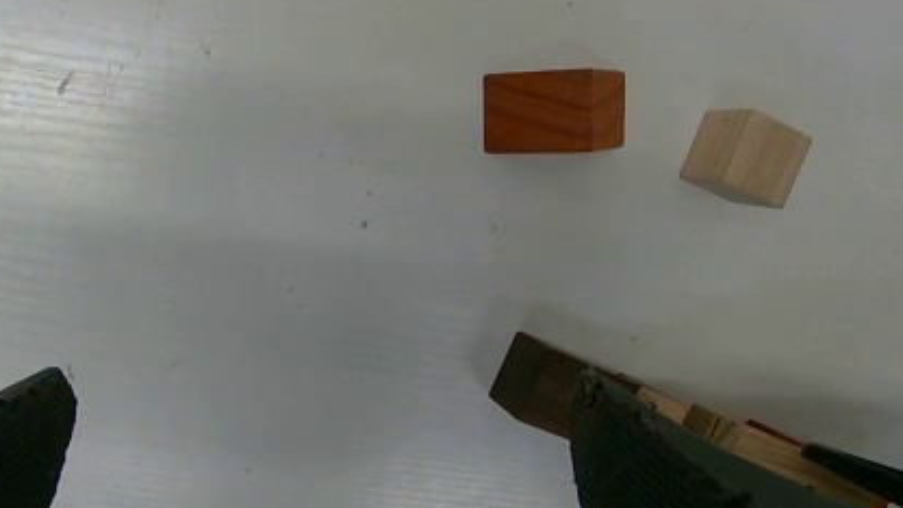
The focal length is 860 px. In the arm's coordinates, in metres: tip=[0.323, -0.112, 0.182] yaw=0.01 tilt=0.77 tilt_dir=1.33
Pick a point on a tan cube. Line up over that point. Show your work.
Tan cube: pixel (747, 155)
Spot straight below the gripper: (225, 270)
Error right in the image ≈ 0.190 m
Error up in the image ≈ 0.044 m
Image right, in the arm's axes = (cos(yaw), sin(yaw)) = (cos(0.01), sin(0.01)) = (1.000, 0.010)
Image up, in the arm's axes = (-sin(yaw), cos(yaw)) = (-0.010, 1.000)
Move = error right · image right + error up · image up = 0.190 · (1.000, 0.010) + 0.044 · (-0.010, 1.000) = (0.190, 0.046) m
Target = tip + move = (0.323, -0.112) + (0.190, 0.046) = (0.513, -0.066) m
Length of the move = √(0.190² + 0.046²) = 0.195 m
Lined up already (within 0.02 m)? 0.195 ≥ 0.02, so no
